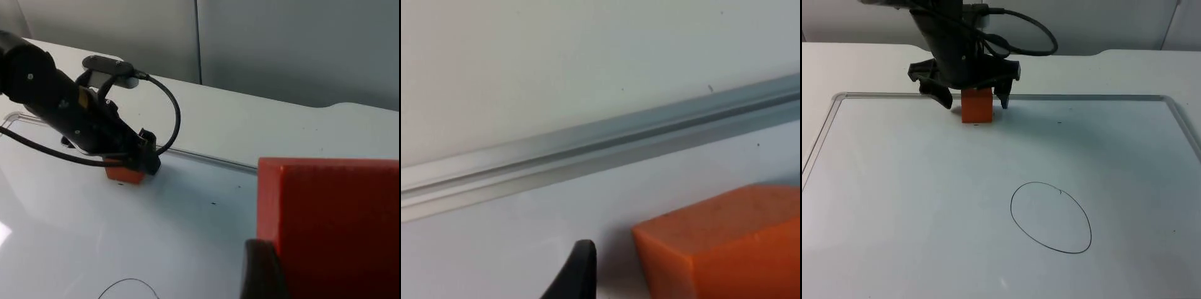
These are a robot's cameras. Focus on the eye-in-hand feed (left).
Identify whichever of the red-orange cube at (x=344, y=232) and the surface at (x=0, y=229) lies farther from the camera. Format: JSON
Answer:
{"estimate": "surface at (x=0, y=229)"}
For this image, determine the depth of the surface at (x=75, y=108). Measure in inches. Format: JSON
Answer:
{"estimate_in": 18.5}
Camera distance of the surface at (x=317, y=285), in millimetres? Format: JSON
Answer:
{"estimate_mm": 105}
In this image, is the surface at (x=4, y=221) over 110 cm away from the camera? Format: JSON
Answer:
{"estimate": false}
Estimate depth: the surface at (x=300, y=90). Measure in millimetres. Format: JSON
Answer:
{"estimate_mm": 793}
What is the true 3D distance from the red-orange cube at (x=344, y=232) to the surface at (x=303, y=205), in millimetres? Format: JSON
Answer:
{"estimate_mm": 11}
